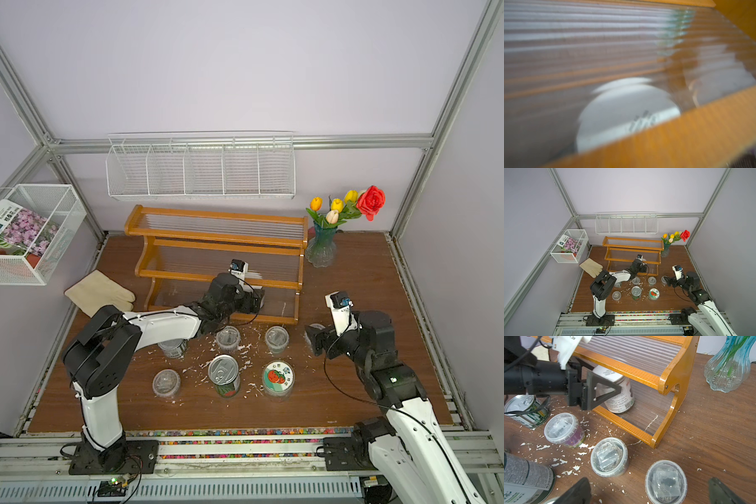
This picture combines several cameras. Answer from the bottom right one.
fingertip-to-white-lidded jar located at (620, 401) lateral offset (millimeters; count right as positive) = -72
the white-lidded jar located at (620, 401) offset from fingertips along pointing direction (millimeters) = 239
